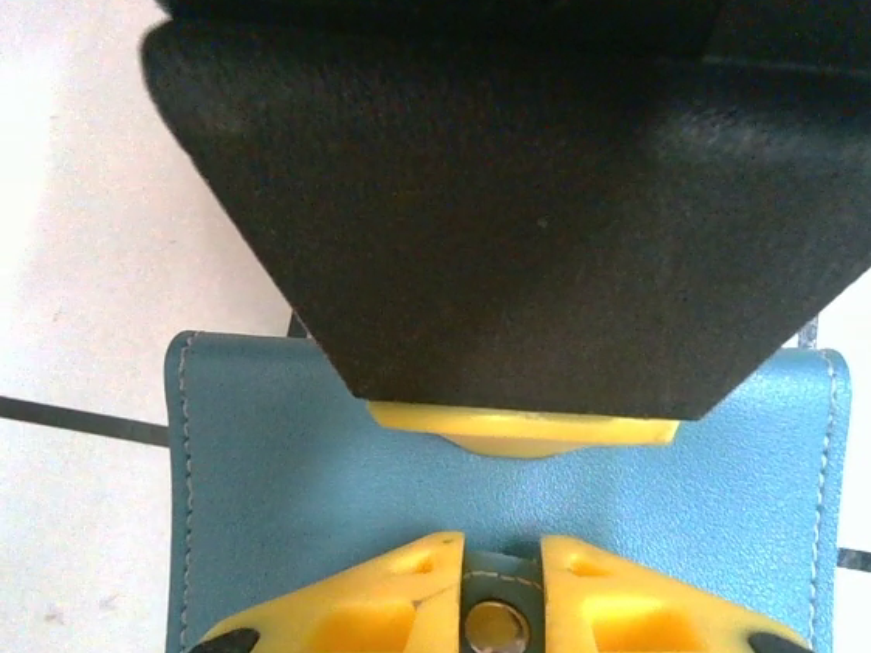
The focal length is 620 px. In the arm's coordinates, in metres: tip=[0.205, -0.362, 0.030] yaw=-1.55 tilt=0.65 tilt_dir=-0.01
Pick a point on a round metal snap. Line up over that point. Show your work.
Round metal snap: pixel (498, 630)
Going straight down, the gripper lands at: (502, 566)
Offset right in the image ≈ 0.000 m
Offset up in the image ≈ -0.008 m
Image right, in the arm's axes = (cos(yaw), sin(yaw)) = (cos(-1.55), sin(-1.55)) = (0.021, -1.000)
Image up, in the arm's axes = (-sin(yaw), cos(yaw)) = (1.000, 0.021)
Move = offset right × image right + offset up × image up = 0.000 × (0.021, -1.000) + (-0.008) × (1.000, 0.021) = (-0.008, 0.000) m
Goal = tip + move = (0.205, -0.362) + (-0.008, 0.000) = (0.197, -0.362) m
Distance to move = √((-0.008)² + 0.000²) = 0.008 m
Lined up already (within 0.02 m)? 0.008 < 0.02, so yes
